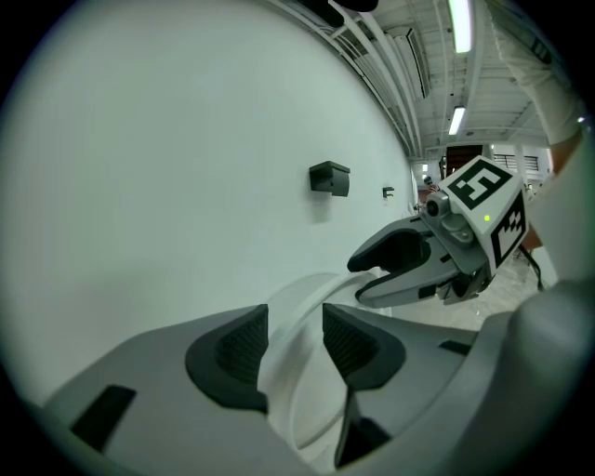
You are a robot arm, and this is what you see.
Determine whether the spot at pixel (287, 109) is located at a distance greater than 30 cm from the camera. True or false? True.
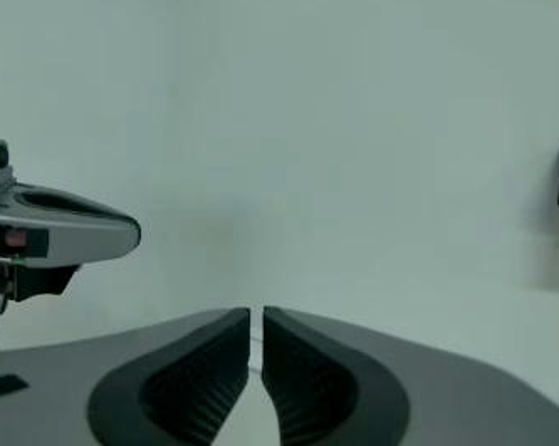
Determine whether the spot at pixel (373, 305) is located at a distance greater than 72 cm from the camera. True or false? False.
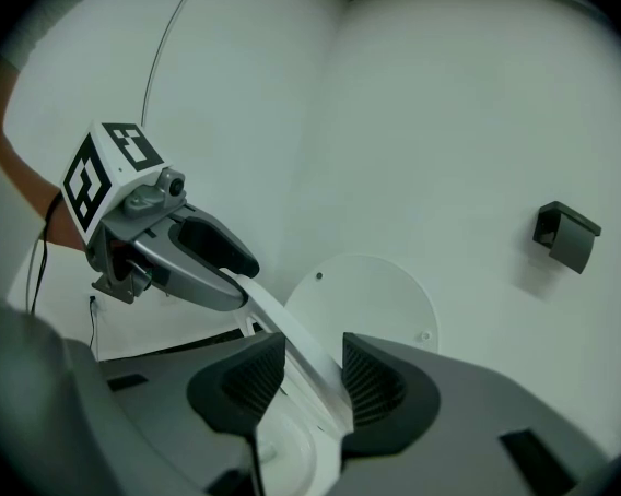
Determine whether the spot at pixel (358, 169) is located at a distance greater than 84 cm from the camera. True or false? False.
